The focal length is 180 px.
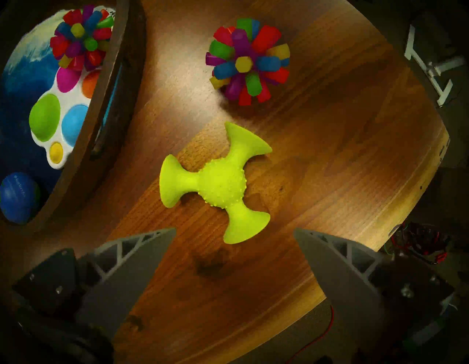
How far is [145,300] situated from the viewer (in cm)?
21.4

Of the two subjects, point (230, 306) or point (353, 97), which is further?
point (230, 306)

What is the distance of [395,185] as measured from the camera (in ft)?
0.643

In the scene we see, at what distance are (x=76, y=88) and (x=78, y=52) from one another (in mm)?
57

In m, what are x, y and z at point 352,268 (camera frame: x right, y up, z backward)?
(0.046, -0.032, -0.061)

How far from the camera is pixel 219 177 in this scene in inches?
6.17

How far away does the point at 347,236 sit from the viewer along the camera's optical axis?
0.203 m

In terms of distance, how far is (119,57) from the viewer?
13.9 centimetres

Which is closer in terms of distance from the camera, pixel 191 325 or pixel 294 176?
pixel 294 176

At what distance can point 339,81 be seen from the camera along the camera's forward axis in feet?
0.605

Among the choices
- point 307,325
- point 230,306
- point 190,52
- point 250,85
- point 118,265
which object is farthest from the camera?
point 307,325

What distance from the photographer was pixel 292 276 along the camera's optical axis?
208 millimetres

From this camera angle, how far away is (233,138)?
0.158 m

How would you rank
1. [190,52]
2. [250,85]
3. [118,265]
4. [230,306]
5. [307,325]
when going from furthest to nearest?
1. [307,325]
2. [230,306]
3. [190,52]
4. [250,85]
5. [118,265]

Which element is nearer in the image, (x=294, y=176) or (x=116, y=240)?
(x=116, y=240)

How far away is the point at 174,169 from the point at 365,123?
8.57 inches

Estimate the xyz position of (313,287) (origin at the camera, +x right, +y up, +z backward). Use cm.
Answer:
(10.1, -13.3, -21.0)

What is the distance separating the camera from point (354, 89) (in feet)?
0.607

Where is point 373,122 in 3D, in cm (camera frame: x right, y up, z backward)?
(16.5, 7.2, -18.9)

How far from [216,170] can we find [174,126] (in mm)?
79

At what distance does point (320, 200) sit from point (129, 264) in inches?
7.66

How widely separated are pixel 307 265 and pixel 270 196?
9.7cm

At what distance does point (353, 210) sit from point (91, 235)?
1.075 ft
